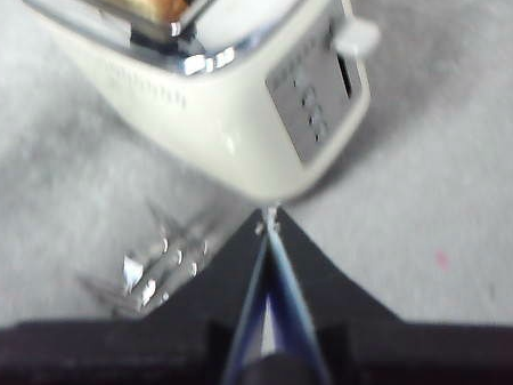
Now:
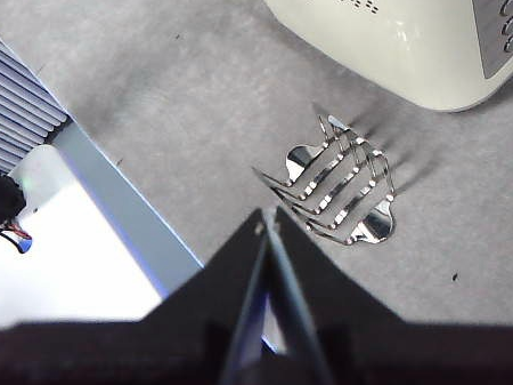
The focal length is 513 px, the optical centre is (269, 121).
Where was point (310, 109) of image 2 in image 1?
[152, 207]
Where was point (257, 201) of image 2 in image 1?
[91, 311]
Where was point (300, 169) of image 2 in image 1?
[140, 272]
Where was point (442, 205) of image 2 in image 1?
hidden
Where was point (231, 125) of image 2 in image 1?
[70, 229]
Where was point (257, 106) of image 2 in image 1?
[98, 208]
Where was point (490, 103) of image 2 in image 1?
[317, 191]
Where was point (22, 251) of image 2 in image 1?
out of view
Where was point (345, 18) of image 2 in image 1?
[172, 114]
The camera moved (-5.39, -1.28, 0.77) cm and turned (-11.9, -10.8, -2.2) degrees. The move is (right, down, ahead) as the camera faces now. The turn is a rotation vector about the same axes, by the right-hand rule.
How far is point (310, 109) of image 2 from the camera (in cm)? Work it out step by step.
Same point in image 1: (152, 207)
Lens distortion: small
Corrected for the turn = (152, 207) rotated by (11.9, 10.8, 2.2) degrees = (251, 96)
Parallax in x = 251 − 310 = -59 px
Pixels from centre = 251 − 269 = -18 px
Depth = (focal length × move right − pixels from centre × move ahead) / parallax = (513 × (-5.39) − (-18) × 0.77) / (-59) = (-2765.07 − (-13.86)) / (-59) = -2751.21 / (-59) = 46.6 cm
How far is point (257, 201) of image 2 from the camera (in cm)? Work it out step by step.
Same point in image 1: (91, 311)
Lens distortion: small
Corrected for the turn = (91, 311) rotated by (11.9, 10.8, 2.2) degrees = (196, 187)
Parallax in x = 196 − 257 = -61 px
Pixels from centre = 196 − 269 = -73 px
Depth = (focal length × move right − pixels from centre × move ahead) / parallax = (513 × (-5.39) − (-73) × 0.77) / (-61) = (-2765.07 − (-56.21)) / (-61) = -2708.86 / (-61) = 44.4 cm
